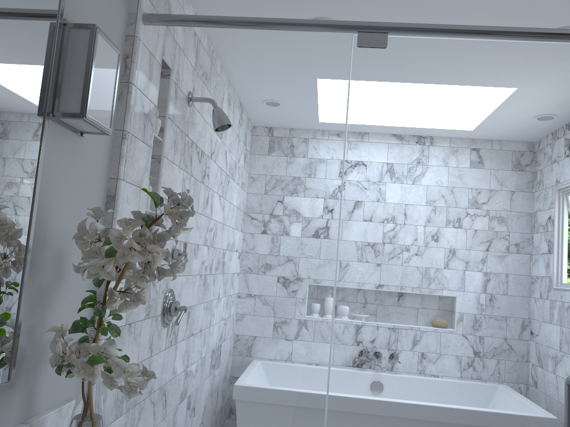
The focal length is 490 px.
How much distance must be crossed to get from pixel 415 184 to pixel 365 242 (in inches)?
40.8

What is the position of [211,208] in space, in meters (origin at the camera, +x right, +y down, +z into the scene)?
(-0.83, -0.06, 5.63)

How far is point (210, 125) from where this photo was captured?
5941mm

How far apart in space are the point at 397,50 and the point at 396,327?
10.5 feet

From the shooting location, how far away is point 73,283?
4.68 ft

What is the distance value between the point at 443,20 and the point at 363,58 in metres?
3.91

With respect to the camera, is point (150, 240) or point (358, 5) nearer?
point (150, 240)

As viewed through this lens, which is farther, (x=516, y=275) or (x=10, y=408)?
(x=516, y=275)

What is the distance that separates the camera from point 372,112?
6.66m

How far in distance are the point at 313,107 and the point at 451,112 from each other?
1810 mm

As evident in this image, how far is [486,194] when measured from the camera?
240 inches

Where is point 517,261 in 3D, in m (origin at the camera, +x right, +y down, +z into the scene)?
(2.66, 0.55, 5.64)

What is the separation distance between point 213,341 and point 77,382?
12.2 feet

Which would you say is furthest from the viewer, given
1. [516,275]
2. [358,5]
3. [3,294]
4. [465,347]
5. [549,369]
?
[516,275]

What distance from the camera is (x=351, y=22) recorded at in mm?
1614

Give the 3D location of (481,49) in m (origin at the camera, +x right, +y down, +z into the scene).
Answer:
(2.22, -1.85, 5.57)

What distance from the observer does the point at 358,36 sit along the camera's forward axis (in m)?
1.62

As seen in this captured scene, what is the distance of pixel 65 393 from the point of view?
4.68 ft

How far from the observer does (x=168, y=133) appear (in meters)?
5.42

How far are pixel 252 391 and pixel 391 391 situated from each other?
56.6 inches

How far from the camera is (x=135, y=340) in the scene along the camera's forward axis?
4225 mm

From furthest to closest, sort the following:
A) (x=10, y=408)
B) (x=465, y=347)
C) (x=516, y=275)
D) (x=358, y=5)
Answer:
(x=516, y=275) > (x=465, y=347) > (x=358, y=5) > (x=10, y=408)

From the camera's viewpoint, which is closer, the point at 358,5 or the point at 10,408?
the point at 10,408
